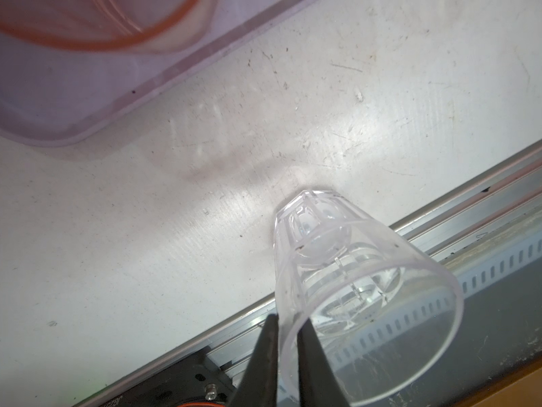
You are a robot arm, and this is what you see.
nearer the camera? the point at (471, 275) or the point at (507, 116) the point at (507, 116)
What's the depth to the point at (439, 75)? 142 mm
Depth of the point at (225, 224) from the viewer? 163 mm
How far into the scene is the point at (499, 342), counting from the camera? 278 mm
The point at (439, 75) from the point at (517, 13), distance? 58 mm
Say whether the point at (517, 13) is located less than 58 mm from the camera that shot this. no
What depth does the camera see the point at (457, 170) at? 174 mm
